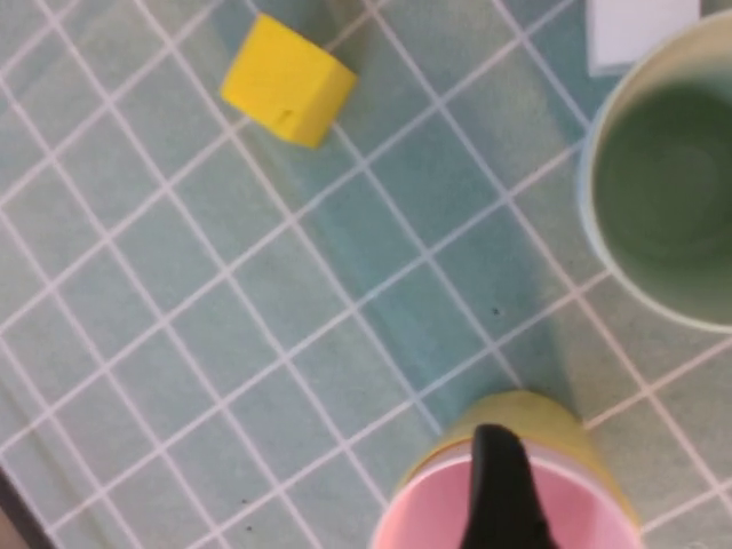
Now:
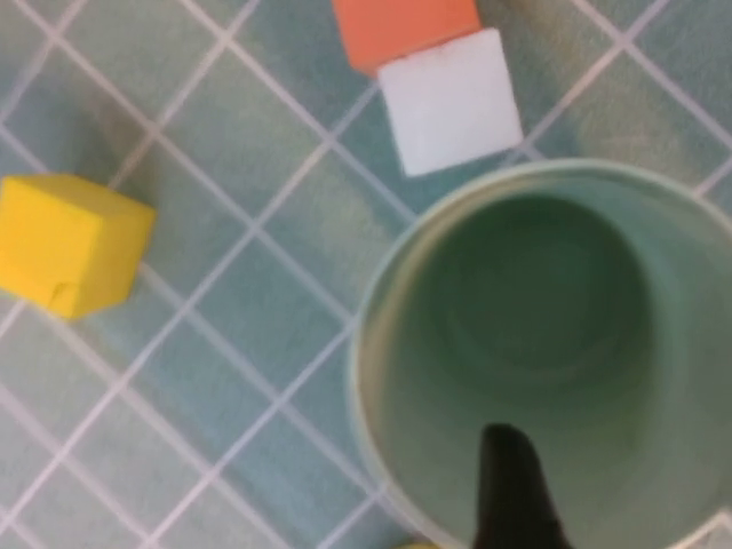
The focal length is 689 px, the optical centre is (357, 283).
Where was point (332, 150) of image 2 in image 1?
[522, 46]
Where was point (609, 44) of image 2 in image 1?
out of view
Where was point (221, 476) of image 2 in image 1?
[361, 311]
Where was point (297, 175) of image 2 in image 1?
[486, 64]
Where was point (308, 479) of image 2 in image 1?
[435, 326]
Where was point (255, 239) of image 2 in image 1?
[437, 113]
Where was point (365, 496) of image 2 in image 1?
[483, 346]
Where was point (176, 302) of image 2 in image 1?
[356, 158]
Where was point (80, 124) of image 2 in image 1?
out of view
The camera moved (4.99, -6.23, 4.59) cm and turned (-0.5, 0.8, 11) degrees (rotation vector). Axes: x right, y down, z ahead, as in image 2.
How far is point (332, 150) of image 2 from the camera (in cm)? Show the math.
Same point in image 1: (522, 46)
Lens distortion: small
Corrected for the turn = (522, 46) rotated by (0.5, -0.8, -11) degrees = (464, 14)
Shift in y = 14 - 150 = -136 px
Pixels from centre = 14 - 283 = -269 px
Depth = (focal length * move down - pixels from centre * move ahead) / shift = (689 * (-6.23) - (-269) * 4.59) / (-136) = (-4292.47 - (-1234.71)) / (-136) = -3057.76 / (-136) = 22.5 cm
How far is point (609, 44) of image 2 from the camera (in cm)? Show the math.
Same point in image 1: out of view, so can't triangulate
Depth by eye ~ 21.0 cm
